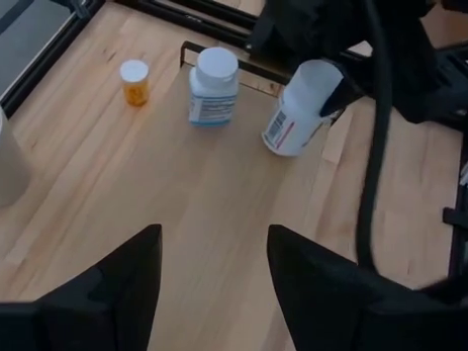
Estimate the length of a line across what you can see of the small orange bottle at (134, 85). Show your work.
Real size ≈ 7.5 cm
Edges: (133, 60), (135, 106)
Size in pixels = √((135 − 133)² + (106 − 60)²) = 46 px
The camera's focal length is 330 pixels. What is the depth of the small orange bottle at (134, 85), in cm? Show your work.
Distance = focal length × real size ÷ size in pixels = 330 × 7.5 ÷ 46 = 53.8 cm
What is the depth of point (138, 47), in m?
0.62
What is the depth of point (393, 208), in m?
0.52
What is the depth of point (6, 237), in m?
0.46
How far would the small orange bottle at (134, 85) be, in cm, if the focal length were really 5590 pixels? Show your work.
Distance = focal length × real size ÷ size in pixels = 5590 × 7.5 ÷ 46 = 911.4 cm
